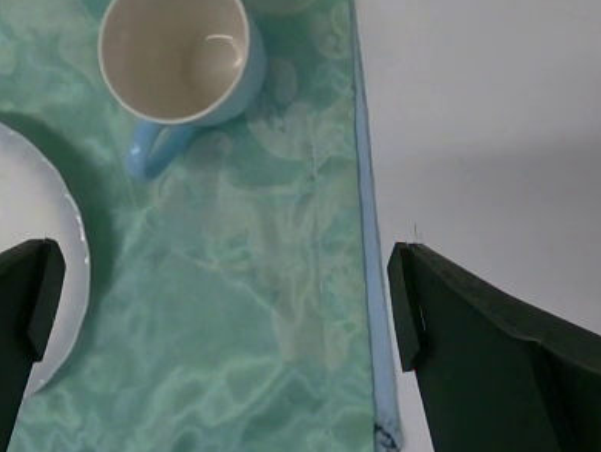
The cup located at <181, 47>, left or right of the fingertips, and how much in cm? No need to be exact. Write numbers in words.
left by four centimetres
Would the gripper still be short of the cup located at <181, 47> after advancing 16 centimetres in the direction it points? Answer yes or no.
yes
